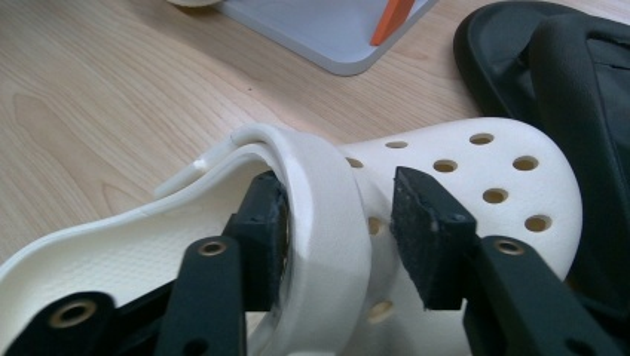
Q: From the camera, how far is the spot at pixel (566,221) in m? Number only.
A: 0.106
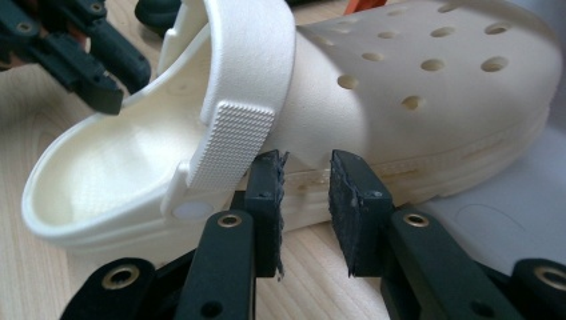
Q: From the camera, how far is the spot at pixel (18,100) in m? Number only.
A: 0.262
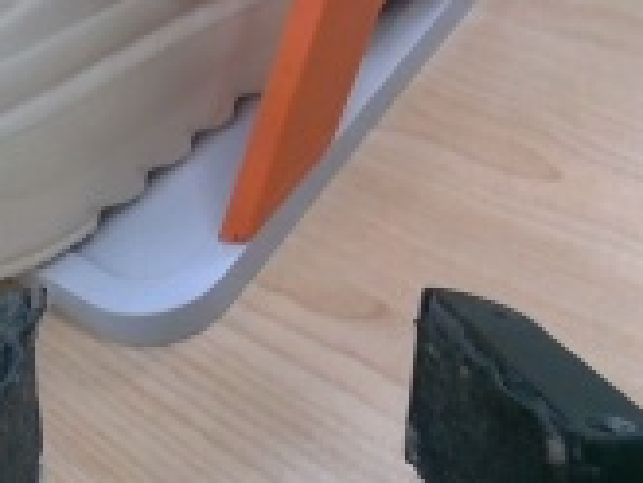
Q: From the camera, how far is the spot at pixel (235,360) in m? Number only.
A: 0.187
